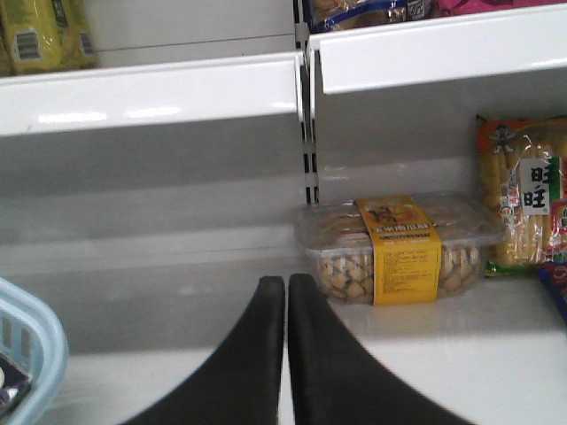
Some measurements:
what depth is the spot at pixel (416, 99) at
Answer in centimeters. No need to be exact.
58
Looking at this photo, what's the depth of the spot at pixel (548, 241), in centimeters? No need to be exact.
54
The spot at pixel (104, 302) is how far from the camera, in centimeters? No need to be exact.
60
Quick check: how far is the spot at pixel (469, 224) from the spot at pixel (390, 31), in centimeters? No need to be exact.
34
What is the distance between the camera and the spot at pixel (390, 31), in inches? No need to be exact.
9
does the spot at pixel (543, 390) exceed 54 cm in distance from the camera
no
